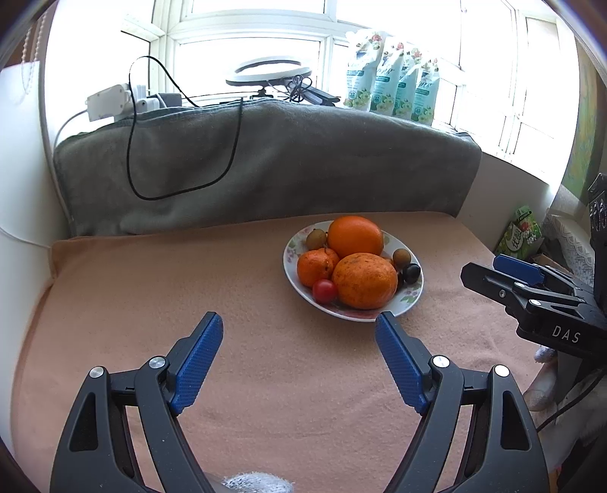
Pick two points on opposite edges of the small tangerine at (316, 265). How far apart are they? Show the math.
Real size ≈ 3.9 cm
Edge pixels: (297, 277), (329, 258)
Size in the image = √((329 − 297)² + (277 − 258)²) = 37 px
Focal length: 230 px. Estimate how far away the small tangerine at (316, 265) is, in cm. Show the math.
Depth = focal length × real size / size in the image = 230 × 3.9 / 37 = 24.2 cm
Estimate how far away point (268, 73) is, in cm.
43.1
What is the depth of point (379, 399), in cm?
17.5
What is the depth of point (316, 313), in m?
0.256
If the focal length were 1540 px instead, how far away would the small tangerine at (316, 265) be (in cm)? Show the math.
Depth = focal length × real size / size in the image = 1540 × 3.9 / 37 = 162.3 cm
